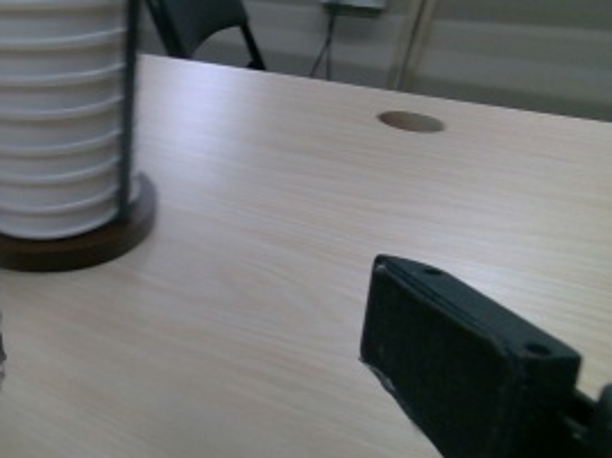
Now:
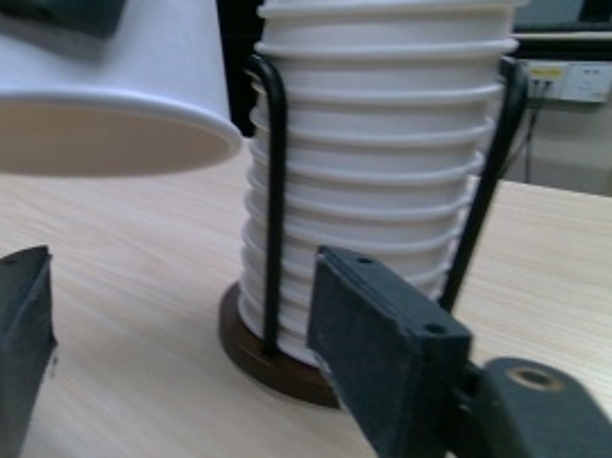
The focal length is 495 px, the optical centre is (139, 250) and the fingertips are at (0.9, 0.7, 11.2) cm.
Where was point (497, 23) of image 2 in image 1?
out of view
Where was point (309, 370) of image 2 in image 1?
[24, 243]
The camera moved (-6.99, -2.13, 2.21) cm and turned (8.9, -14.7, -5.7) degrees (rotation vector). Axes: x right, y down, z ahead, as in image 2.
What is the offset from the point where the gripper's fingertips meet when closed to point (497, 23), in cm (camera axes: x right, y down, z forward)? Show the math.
Match in image 1: out of view, so can't triangulate
Estimated depth: about 15.3 cm
Right of the camera: about 11.2 cm
Down from the camera: about -7.1 cm
From the fingertips = (right, down, depth) - fingertips = (11.2, -7.1, 15.3) - (0.9, 0.7, 11.2) = (10.3, -7.8, 4.1) cm
Is that point where the fingertips would close? no
